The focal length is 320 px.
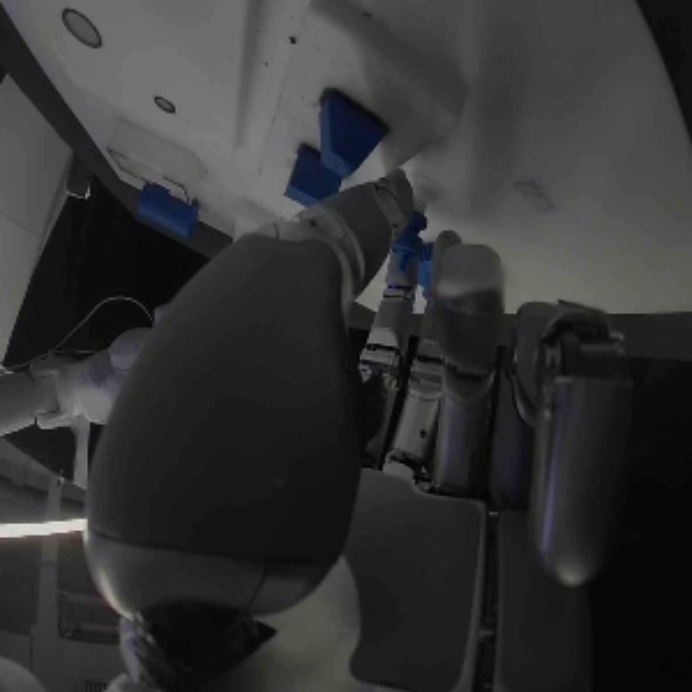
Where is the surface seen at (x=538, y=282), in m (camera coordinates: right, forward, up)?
(0.117, 0.168, 0.027)

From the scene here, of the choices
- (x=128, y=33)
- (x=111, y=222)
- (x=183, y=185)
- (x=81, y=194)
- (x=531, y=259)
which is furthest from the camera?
(x=111, y=222)

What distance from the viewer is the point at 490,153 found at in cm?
9.6

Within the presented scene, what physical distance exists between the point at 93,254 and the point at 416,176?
186.6 centimetres

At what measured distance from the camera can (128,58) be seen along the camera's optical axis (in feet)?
0.288

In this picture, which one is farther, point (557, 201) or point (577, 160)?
point (557, 201)

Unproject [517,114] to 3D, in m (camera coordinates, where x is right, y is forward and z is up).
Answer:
(0.054, 0.077, 0.054)

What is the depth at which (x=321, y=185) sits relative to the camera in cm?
12.1

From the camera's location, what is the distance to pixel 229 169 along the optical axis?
0.182 metres

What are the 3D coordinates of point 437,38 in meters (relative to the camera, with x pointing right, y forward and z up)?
(0.026, 0.065, 0.065)

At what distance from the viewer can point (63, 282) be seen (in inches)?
51.55

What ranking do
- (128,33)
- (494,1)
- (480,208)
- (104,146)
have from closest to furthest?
1. (494,1)
2. (128,33)
3. (480,208)
4. (104,146)

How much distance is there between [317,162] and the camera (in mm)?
119

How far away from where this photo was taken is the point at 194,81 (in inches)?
3.80

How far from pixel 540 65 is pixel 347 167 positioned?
0.062m

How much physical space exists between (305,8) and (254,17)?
1.6cm

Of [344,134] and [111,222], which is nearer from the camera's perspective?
[344,134]

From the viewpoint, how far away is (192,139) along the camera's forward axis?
0.144m

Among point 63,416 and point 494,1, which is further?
point 63,416

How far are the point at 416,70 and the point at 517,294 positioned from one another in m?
0.160

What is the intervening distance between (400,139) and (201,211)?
0.279 metres

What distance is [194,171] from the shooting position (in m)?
0.187

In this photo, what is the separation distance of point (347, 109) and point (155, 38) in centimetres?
7.7
